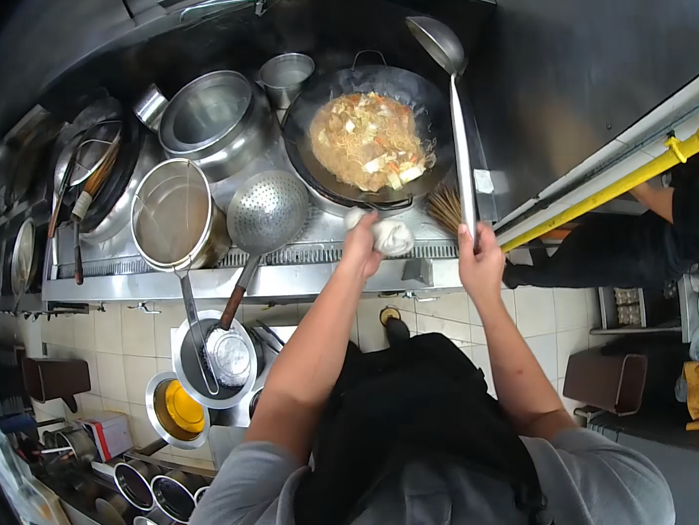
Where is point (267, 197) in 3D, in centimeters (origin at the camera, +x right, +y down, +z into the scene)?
(-23.4, -18.1, 82.3)

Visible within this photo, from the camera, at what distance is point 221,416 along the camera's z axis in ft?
3.067

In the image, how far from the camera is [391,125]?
2.469ft

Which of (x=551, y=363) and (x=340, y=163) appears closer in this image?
(x=340, y=163)

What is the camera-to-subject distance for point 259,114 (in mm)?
789

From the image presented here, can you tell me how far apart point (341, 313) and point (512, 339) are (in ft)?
0.911

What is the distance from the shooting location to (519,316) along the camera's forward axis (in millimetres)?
1407

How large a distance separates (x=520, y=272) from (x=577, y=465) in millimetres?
1453

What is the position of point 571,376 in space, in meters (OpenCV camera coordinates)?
(1.293, 0.680, 1.338)

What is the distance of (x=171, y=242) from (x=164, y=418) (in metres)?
0.645

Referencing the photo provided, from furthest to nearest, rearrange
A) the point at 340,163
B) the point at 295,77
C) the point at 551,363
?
the point at 551,363 → the point at 295,77 → the point at 340,163

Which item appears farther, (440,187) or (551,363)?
(551,363)

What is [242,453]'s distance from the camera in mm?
277

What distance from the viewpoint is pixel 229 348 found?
3.153 ft

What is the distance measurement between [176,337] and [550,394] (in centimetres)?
99.6

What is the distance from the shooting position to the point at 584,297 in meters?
1.444

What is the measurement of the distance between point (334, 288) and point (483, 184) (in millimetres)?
582

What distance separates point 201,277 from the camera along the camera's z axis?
0.738 meters

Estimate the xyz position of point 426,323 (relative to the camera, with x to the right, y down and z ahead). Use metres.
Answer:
(0.382, 0.306, 1.462)

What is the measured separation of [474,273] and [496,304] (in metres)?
0.063

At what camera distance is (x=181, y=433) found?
2.642 feet

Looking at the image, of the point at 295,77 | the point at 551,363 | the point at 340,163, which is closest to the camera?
the point at 340,163
